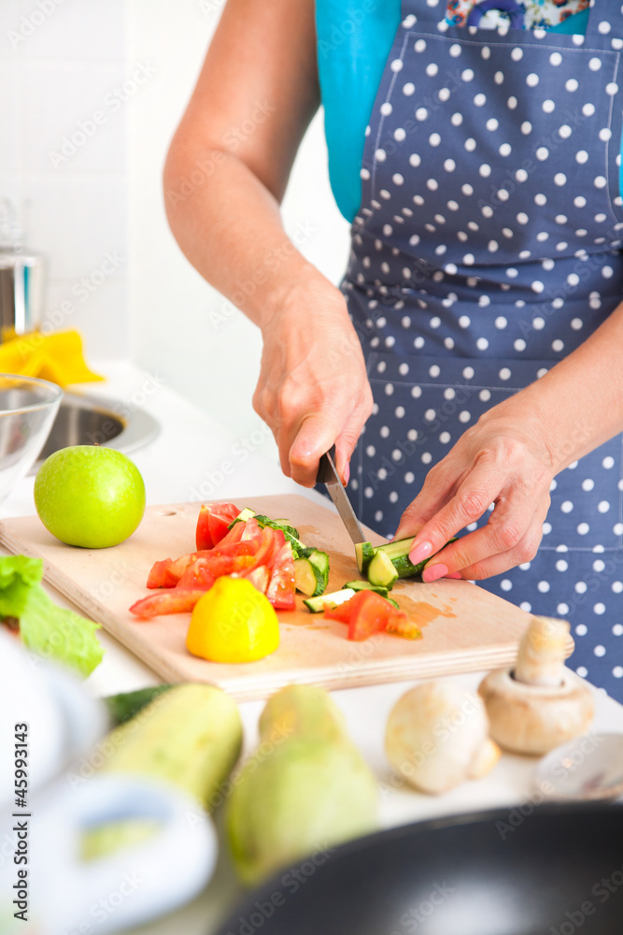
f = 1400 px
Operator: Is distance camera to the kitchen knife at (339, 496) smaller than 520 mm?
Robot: no
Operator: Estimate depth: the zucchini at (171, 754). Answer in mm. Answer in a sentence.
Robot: As far as I can tell, the zucchini at (171, 754) is 722 mm from the camera.
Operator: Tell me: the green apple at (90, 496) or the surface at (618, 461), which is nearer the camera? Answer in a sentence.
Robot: Of the green apple at (90, 496) and the surface at (618, 461), the shallower in depth is the green apple at (90, 496).
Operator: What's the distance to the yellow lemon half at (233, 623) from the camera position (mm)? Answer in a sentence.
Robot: Along the camera's viewing axis, the yellow lemon half at (233, 623) is 891 mm out.
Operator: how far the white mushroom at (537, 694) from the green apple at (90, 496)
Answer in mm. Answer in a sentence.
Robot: The distance of the white mushroom at (537, 694) from the green apple at (90, 496) is about 405 mm.
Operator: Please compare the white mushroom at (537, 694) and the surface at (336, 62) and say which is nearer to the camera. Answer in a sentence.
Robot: Of the surface at (336, 62) and the white mushroom at (537, 694), the one nearer the lens is the white mushroom at (537, 694).
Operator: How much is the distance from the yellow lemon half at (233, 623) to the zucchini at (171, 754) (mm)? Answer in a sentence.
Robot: Between the yellow lemon half at (233, 623) and the zucchini at (171, 754), the distance is 176 mm.
